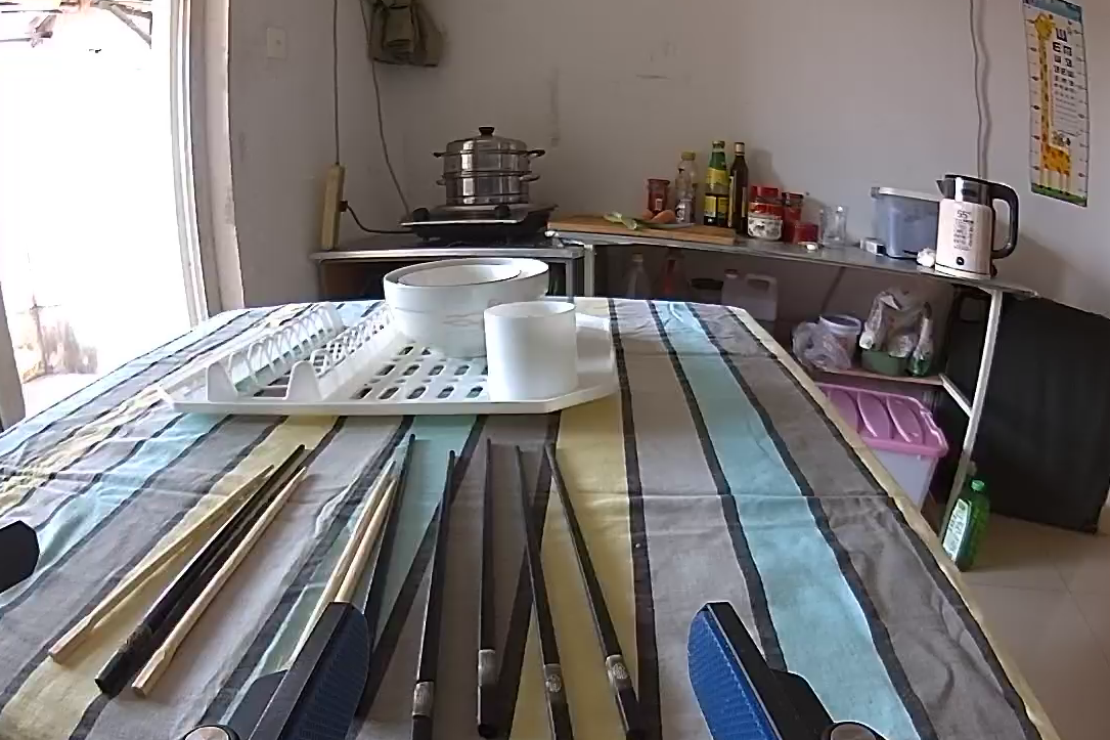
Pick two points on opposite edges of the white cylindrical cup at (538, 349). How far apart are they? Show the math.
True size ~ 6.4 cm
Edges: (486, 354), (576, 347)
Apparent size = sqrt((576 - 486)**2 + (354 - 347)**2) = 90 px
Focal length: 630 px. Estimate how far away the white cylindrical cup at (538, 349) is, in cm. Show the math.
Depth = focal length * true size / apparent size = 630 * 6.4 / 90 = 44.8 cm
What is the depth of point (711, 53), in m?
1.482
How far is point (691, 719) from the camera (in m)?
0.201
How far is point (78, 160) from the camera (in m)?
2.252
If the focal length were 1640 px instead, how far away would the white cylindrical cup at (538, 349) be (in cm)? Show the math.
Depth = focal length * true size / apparent size = 1640 * 6.4 / 90 = 116.6 cm
